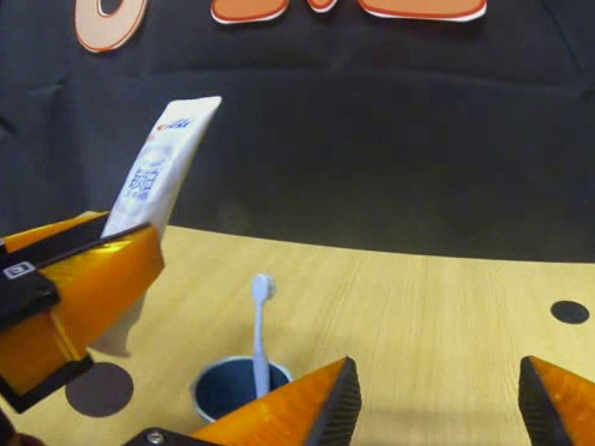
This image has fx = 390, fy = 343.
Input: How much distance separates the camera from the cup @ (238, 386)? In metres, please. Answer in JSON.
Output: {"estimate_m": 0.271}
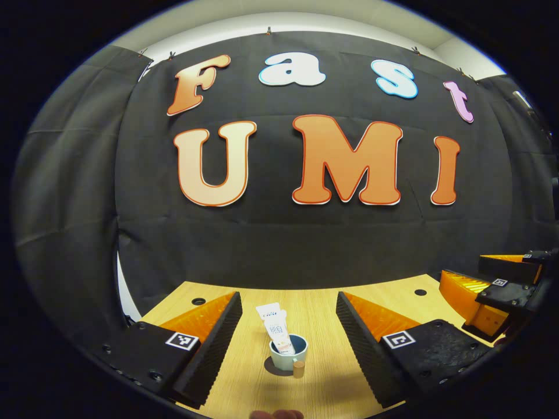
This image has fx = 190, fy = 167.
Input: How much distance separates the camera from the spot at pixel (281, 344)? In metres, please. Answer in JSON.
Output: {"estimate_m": 0.298}
